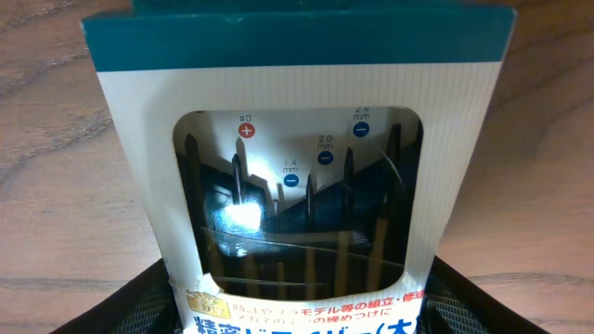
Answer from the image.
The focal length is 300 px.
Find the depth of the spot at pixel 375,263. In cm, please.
It's 7.3 centimeters away.
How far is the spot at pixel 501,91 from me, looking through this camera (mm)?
About 78 millimeters from the camera.
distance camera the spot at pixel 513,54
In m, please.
About 0.074 meters from the camera.
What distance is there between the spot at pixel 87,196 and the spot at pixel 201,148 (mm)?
I'd say 52 millimeters.
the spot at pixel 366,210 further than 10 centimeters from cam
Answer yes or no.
no
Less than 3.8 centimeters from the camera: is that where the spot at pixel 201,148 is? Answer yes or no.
no
